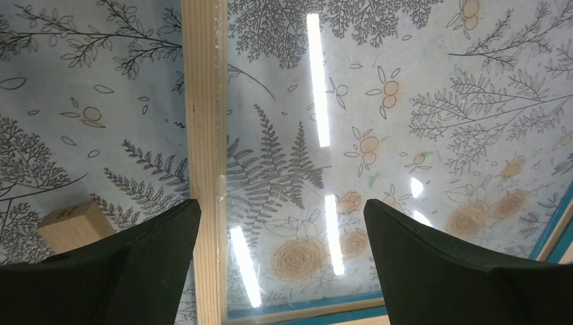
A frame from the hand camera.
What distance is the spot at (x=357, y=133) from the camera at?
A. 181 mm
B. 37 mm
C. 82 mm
A
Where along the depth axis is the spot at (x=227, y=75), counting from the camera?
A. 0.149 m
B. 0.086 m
A
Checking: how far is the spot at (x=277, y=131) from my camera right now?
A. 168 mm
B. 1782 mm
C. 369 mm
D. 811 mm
A
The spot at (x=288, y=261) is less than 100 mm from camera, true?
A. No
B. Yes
A
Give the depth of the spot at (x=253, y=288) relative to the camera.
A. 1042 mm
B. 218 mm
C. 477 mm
B
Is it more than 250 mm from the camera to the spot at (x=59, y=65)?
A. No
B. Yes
A
